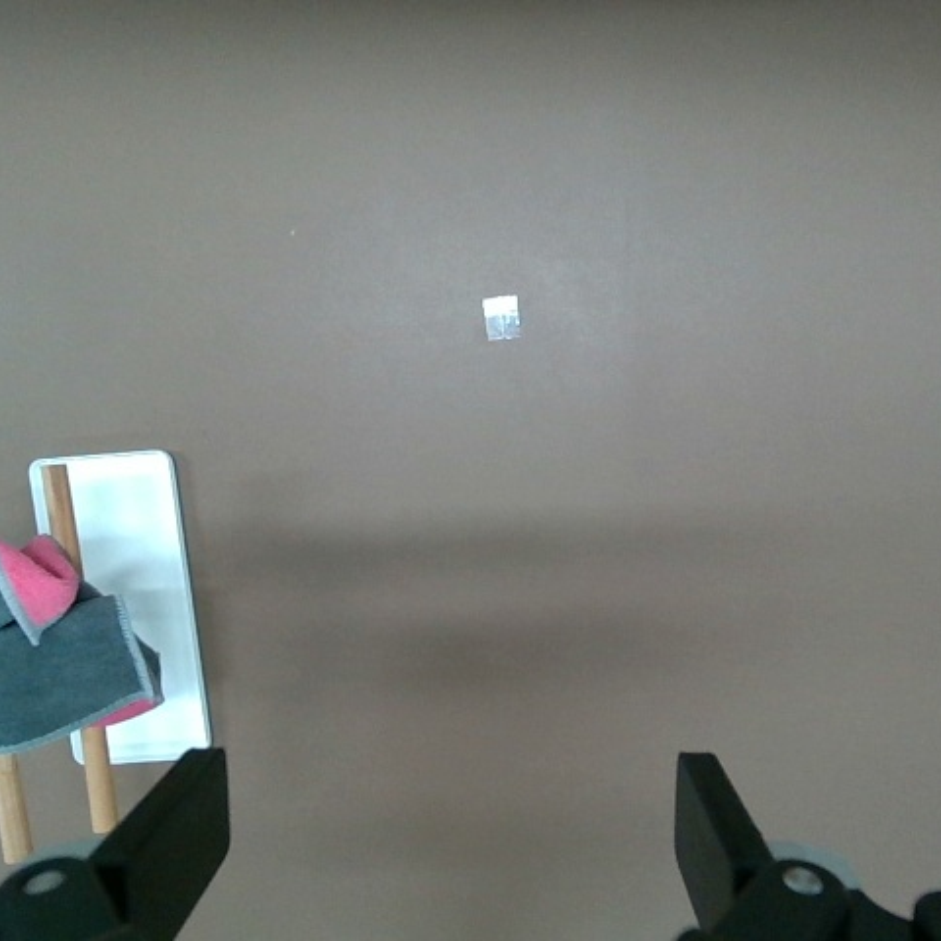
The gap from the gripper tips to the cloth at pixel <8, 649> is around 15.2 in.
